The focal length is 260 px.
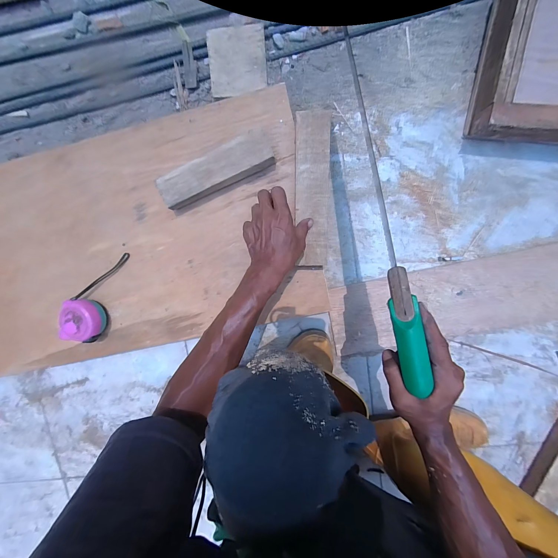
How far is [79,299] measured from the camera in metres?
0.491

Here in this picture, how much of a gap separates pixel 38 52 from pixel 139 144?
32.2 cm

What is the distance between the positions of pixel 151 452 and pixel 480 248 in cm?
63.1

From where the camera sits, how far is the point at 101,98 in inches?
20.52

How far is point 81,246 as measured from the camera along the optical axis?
50.9cm

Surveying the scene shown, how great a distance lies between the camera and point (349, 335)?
553 mm

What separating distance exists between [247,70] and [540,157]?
579 mm

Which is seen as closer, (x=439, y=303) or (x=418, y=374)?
(x=418, y=374)

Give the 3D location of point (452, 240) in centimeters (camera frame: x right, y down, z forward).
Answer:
(34.9, -7.7, 51.8)

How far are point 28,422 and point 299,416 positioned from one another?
87.0 centimetres

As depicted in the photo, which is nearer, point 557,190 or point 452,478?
point 452,478

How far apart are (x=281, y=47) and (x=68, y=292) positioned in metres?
0.632

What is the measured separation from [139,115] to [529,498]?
918 millimetres

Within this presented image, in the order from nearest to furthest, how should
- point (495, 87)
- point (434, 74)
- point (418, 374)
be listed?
point (418, 374), point (495, 87), point (434, 74)

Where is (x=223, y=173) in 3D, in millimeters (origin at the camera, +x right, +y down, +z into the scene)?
(-93, -176, 429)

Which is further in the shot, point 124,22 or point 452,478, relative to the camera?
point 124,22

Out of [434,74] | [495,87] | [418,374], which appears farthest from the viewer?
[434,74]

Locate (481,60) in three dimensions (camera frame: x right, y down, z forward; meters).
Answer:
(0.366, -0.395, 0.463)

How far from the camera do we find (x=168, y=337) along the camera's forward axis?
52.0 cm

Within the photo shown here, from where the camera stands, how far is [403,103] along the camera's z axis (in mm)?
490

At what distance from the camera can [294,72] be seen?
1.609 ft

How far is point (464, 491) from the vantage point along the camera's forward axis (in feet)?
0.910

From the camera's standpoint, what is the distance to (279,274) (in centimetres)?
35.7
